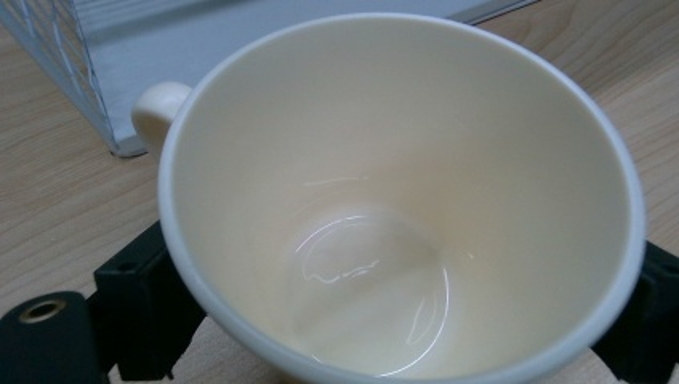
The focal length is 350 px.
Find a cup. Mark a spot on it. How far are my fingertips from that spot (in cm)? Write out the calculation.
Where the fingertips would meet: at (369, 215), depth ≈ 11.4 cm
Cup: at (401, 199), depth ≈ 12.5 cm
Forward = object depth - fingertip depth = 12.5 - 11.4 = 1.1 cm
Right of the fingertips ≈ 1.3 cm
Down from the fingertips ≈ -0.5 cm
Total distance = sqrt(forward^2 + right^2 + down^2) = sqrt(1.1^2 + 1.3^2 + (-0.5)^2) = 1.8 cm
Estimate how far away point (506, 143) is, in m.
0.090
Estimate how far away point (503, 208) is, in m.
0.094
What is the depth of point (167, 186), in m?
0.063
